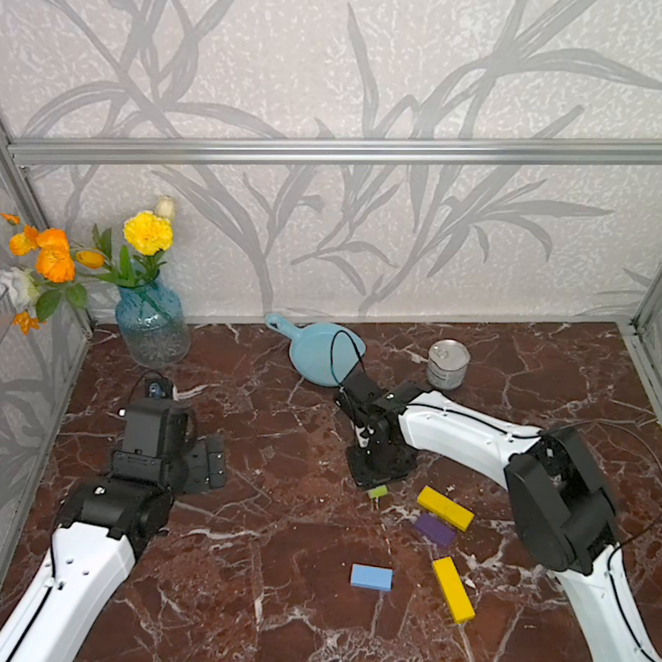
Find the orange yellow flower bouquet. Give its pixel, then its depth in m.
(61, 273), 0.809 m
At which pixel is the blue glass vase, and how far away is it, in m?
(153, 323), 1.074 m
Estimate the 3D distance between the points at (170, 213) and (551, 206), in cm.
68.5
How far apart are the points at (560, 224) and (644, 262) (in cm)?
21.3
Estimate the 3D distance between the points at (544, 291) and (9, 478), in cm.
108.5
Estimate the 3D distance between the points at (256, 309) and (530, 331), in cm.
58.3
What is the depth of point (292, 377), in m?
1.138
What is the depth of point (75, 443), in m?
1.047
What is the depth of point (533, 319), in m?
1.265
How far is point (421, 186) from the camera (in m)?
1.042
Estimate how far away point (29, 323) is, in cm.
93.7
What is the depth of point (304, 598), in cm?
86.9
